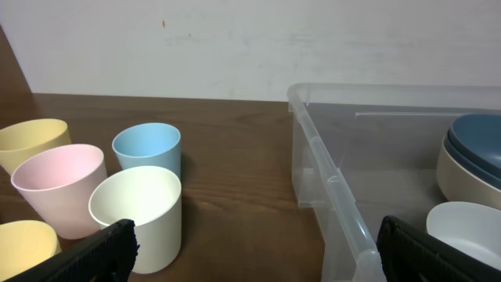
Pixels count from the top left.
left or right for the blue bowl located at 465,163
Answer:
Right, judging by the image.
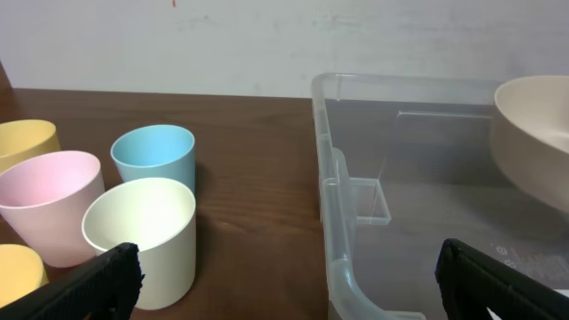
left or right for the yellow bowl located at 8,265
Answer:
Left, judging by the image.
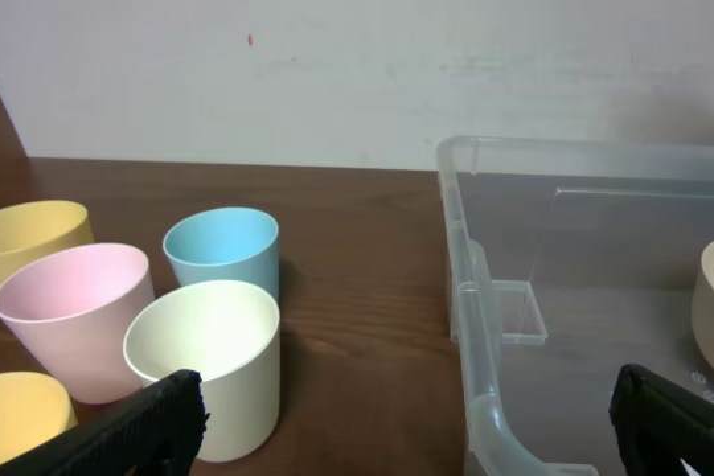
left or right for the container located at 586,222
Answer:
Right, judging by the image.
